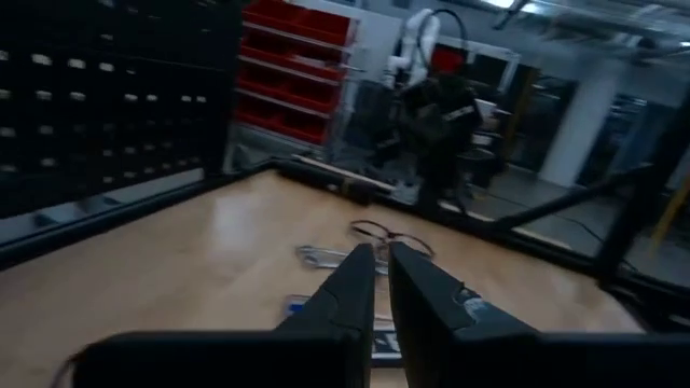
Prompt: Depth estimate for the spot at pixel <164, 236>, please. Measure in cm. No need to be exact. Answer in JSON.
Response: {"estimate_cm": 42}

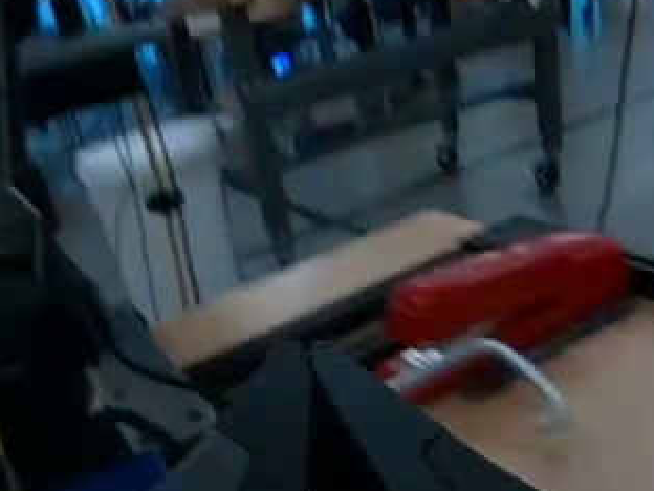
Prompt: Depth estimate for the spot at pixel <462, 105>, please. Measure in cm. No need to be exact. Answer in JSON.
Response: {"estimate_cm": 270}

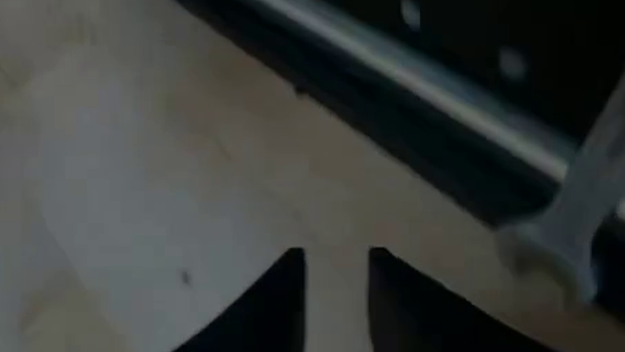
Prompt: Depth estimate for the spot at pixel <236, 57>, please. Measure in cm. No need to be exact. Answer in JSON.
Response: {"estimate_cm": 22}

